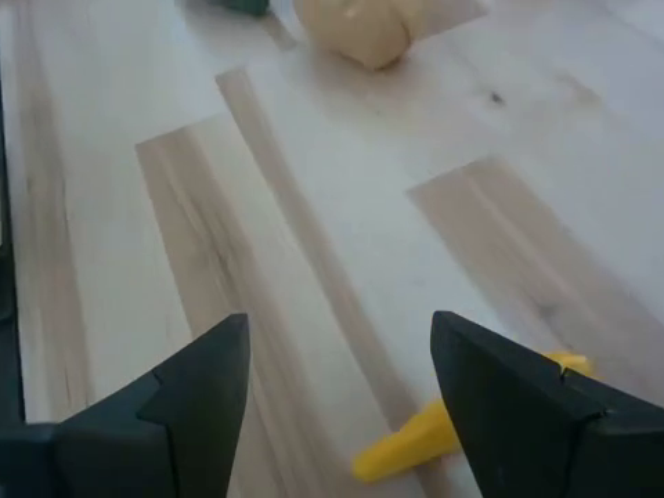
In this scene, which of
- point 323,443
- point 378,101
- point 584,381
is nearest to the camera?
point 584,381

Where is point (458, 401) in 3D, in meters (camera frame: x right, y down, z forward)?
(0.026, 0.031, 0.093)

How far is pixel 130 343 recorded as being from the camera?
0.139m

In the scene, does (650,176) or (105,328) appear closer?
(105,328)

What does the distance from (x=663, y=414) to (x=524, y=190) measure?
0.112 meters

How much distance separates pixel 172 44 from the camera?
0.224m

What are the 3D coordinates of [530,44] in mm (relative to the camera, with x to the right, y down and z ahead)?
(88, -91, 206)

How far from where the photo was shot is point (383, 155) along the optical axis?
17.6 cm

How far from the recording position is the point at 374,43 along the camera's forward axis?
18.4 centimetres

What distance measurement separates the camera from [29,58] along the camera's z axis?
22.7 cm

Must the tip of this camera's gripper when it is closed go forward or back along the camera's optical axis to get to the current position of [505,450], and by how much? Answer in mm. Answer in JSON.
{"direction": "back", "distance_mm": 32}

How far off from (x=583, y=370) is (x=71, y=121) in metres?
0.221

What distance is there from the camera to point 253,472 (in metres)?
0.119

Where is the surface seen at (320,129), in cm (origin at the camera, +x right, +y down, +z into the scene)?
(-0.5, -4.9, 18.6)

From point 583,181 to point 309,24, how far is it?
124 mm

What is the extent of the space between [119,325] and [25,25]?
0.697 feet

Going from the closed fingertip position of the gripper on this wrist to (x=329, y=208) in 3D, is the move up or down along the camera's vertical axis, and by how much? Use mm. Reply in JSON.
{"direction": "up", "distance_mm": 34}

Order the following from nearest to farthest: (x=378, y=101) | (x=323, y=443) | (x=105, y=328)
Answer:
(x=323, y=443) < (x=105, y=328) < (x=378, y=101)

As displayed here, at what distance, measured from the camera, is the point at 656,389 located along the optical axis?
0.415ft

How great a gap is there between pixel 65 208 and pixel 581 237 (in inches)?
7.41

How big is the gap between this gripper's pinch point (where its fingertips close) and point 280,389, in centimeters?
3.5

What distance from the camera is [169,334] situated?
0.141 m

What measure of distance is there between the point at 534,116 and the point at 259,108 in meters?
0.112

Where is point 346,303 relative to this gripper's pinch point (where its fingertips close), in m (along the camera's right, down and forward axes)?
(0.002, -0.002, 0.035)

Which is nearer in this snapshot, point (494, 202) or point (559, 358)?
point (559, 358)

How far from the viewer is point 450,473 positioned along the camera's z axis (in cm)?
11.7

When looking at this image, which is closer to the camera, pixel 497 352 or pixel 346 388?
pixel 497 352
